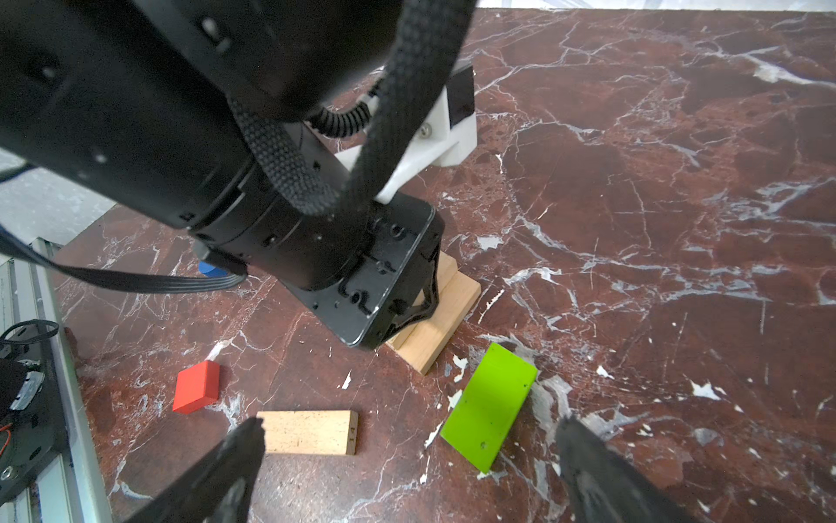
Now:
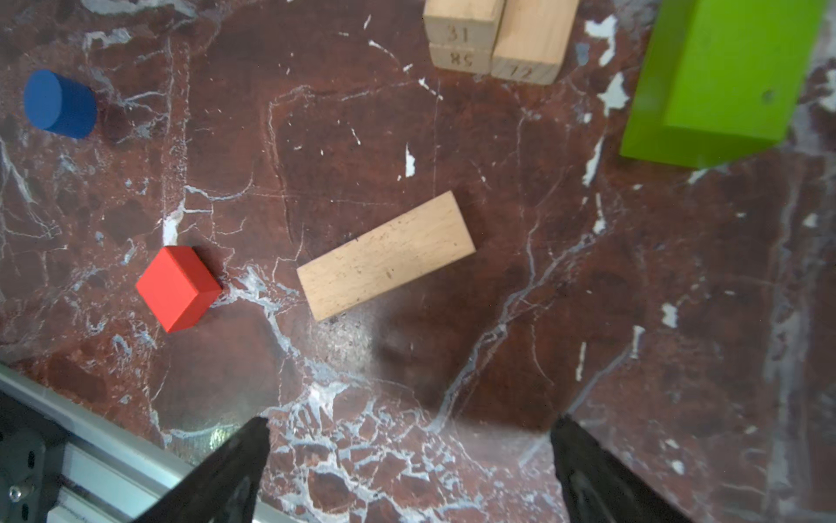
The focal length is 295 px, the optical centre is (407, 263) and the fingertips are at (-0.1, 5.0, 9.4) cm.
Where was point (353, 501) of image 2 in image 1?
out of view
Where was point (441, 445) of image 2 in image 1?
out of view
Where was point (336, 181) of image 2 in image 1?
[309, 370]
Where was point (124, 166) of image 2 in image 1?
[221, 303]
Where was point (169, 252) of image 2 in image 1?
[207, 362]
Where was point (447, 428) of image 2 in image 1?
out of view
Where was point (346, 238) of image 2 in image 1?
[295, 406]
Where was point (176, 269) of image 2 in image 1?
[203, 374]
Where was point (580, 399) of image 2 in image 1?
out of view
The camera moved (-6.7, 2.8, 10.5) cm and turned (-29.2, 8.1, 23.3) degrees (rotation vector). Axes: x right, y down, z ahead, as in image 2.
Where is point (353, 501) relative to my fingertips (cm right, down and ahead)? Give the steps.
In image 1: out of view, so can't triangulate
Depth by eye ≈ 14.7 cm
Right of the camera ≈ -2.7 cm
Down from the camera ≈ 11.1 cm
Offset = (right, down, depth) - fingertips = (-2.7, 11.1, 14.7) - (-0.1, 5.0, 9.4) = (-2.6, 6.1, 5.3) cm
If I closed now, would that point be between the fingertips? no
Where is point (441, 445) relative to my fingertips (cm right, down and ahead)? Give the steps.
In image 1: out of view, so can't triangulate
Depth by eye ≈ 13.6 cm
Right of the camera ≈ 1.6 cm
Down from the camera ≈ 7.9 cm
Offset = (right, down, depth) - fingertips = (1.6, 7.9, 13.6) - (-0.1, 5.0, 9.4) = (1.7, 2.9, 4.2) cm
If I closed now, would that point be between the fingertips? no
